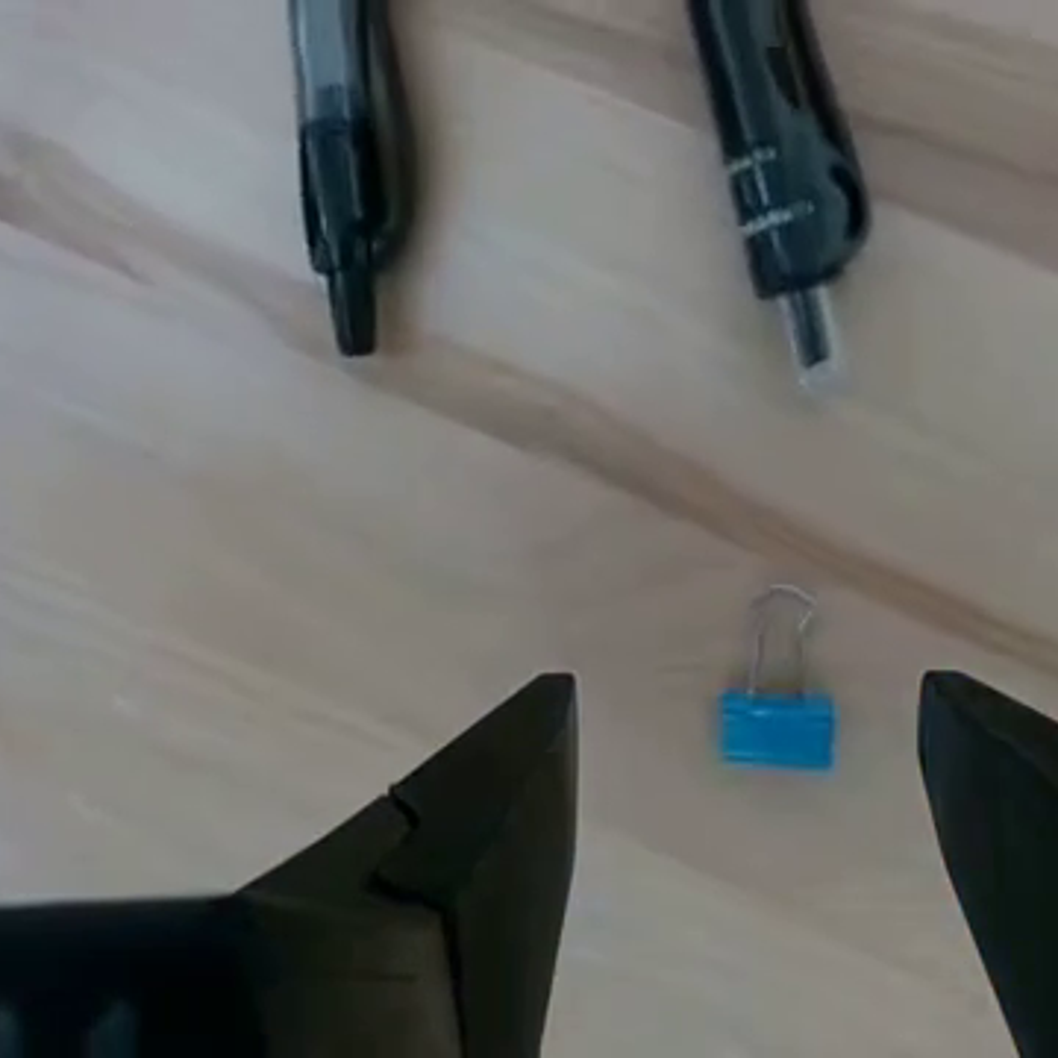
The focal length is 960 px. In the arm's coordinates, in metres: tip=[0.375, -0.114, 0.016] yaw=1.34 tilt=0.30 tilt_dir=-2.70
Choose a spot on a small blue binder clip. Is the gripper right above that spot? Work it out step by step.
Small blue binder clip: at (780, 721)
Where the gripper would land: (769, 660)
Gap right in the image: about 0.002 m
Gap up in the image: about -0.008 m
Image right, in the arm's axes = (cos(yaw), sin(yaw)) = (cos(1.34), sin(1.34)) = (0.229, 0.973)
Image up, in the arm's axes = (-sin(yaw), cos(yaw)) = (-0.973, 0.229)
Move = gap right * image right + gap up * image up = 0.002 * (0.229, 0.973) + (-0.008) * (-0.973, 0.229) = (0.008, 0.000) m
New position = tip + move = (0.375, -0.114) + (0.008, 0.000) = (0.383, -0.114) m
Distance to move = sqrt(0.008^2 + 0.000^2) = 0.008 m
Lined up (within 0.02 m)? 0.008 < 0.02, so yes
